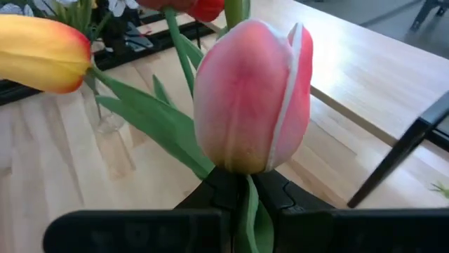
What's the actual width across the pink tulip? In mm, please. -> About 43 mm
